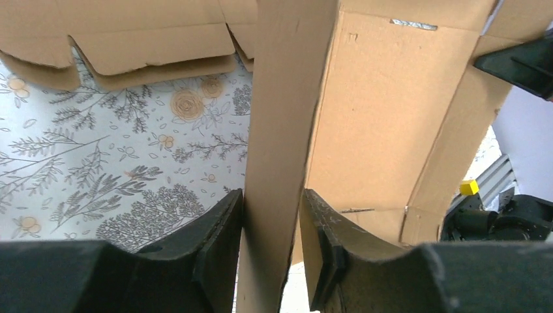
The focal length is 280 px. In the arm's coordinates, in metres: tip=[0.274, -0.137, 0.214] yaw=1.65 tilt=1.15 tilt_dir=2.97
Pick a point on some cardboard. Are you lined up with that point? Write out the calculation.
Cardboard: pixel (377, 104)
Going straight down, the gripper lands at: (190, 208)
Offset right in the image: about 0.162 m
Offset up in the image: about 0.111 m
Image right, in the arm's axes = (cos(yaw), sin(yaw)) = (cos(1.65), sin(1.65)) = (-0.079, 0.997)
Image up, in the arm's axes = (-sin(yaw), cos(yaw)) = (-0.997, -0.079)
Move = offset right * image right + offset up * image up = 0.162 * (-0.079, 0.997) + 0.111 * (-0.997, -0.079) = (-0.123, 0.153) m
Goal = tip + move = (0.274, -0.137) + (-0.123, 0.153) = (0.151, 0.016) m
Length of the move = sqrt((-0.123)^2 + 0.153^2) = 0.196 m
Lined up (within 0.02 m)? 0.196 >= 0.02, so no
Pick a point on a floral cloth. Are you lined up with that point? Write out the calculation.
Floral cloth: pixel (123, 159)
Going straight down, the gripper lands at: (190, 208)
Offset right in the image: about -0.073 m
Offset up in the image: about 0.049 m
Image right, in the arm's axes = (cos(yaw), sin(yaw)) = (cos(1.65), sin(1.65)) = (-0.079, 0.997)
Image up, in the arm's axes = (-sin(yaw), cos(yaw)) = (-0.997, -0.079)
Move = offset right * image right + offset up * image up = -0.073 * (-0.079, 0.997) + 0.049 * (-0.997, -0.079) = (-0.043, -0.077) m
Goal = tip + move = (0.274, -0.137) + (-0.043, -0.077) = (0.231, -0.214) m
Length of the move = sqrt((-0.043)^2 + (-0.077)^2) = 0.088 m
Lined up (within 0.02 m)? 0.088 >= 0.02, so no
